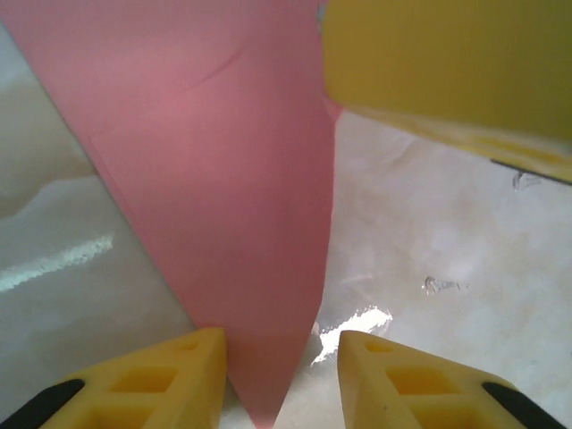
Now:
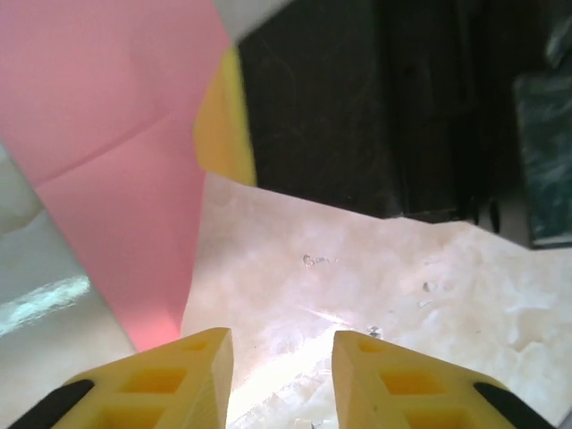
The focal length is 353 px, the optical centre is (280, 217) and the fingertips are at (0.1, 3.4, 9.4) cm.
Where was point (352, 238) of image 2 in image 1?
[493, 255]
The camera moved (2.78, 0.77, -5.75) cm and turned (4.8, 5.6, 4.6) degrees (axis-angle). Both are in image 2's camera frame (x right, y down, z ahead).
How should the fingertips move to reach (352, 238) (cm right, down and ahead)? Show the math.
Same point in image 1: (493, 255)
Lens distortion: small
Corrected for the turn = (493, 255) rotated by (-4.8, -5.6, -4.6) degrees = (454, 267)
Disparity in x = 454 - 352 = 102 px
Pixels from centre = 454 - 280 = 174 px
Depth = (focal length × move right - pixels from centre × move ahead) / disparity = (353 × 2.78 - 174 × (-5.75)) / 102 = (981.34 - (-1000.5)) / 102 = 1981.84 / 102 = 19.4 cm
Right of the camera = (x - centre x) × depth / focal length = (352 - 280) × 19.4 / 353 = 4.0 cm
Down from the camera = (y - centre y) × depth / focal length = (238 - 217) × 19.4 / 353 = 1.2 cm
Offset = (right, down, depth) - fingertips = (4.0, 1.2, 19.4) - (0.1, 3.4, 9.4) = (3.9, -2.2, 10.0) cm
Between the fingers? no
